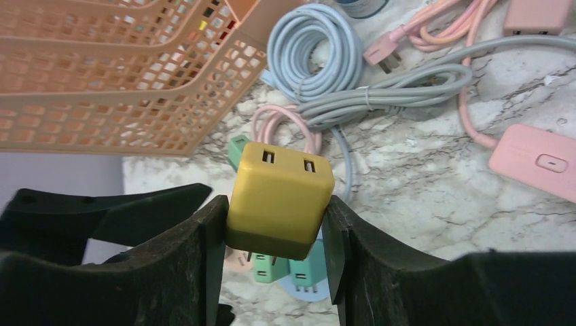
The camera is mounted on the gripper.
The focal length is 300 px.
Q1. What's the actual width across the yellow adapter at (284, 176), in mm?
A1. 38

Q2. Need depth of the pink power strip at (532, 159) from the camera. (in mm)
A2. 233

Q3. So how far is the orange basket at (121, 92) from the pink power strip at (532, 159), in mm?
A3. 408

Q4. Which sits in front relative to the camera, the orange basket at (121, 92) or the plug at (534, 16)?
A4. plug

